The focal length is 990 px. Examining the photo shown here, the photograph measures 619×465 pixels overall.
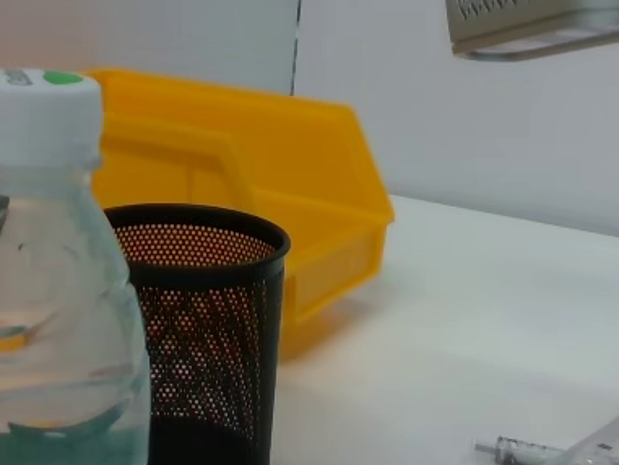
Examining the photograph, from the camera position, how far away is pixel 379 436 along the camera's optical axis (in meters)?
0.452

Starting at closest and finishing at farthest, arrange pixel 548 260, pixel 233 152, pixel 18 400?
pixel 18 400
pixel 233 152
pixel 548 260

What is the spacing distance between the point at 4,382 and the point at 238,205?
0.275 m

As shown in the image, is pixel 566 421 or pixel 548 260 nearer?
pixel 566 421

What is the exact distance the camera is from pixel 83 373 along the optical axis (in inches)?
8.46

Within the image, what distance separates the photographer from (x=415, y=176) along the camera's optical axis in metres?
0.900

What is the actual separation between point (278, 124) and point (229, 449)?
0.908ft

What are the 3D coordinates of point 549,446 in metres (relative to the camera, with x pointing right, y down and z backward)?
(0.109, 0.097, -0.459)

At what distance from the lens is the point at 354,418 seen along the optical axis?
465 mm

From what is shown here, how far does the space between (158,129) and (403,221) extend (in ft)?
1.178

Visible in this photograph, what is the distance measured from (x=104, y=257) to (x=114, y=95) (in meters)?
0.443

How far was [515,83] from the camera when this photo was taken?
0.848 m

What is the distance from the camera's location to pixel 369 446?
0.442 meters

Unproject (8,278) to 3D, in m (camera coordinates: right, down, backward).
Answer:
(-0.064, 0.010, -0.208)

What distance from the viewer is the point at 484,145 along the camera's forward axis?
34.23 inches

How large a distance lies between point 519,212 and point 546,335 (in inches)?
11.40

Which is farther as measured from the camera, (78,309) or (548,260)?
(548,260)

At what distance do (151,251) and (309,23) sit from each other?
545 millimetres

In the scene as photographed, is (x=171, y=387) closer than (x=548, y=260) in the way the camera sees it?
Yes

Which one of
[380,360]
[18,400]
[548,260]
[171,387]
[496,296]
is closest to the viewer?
[18,400]

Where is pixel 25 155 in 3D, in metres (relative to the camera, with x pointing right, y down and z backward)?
(-0.060, -0.016, -0.205)

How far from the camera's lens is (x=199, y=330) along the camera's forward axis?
340mm

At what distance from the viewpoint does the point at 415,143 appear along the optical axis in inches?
35.18
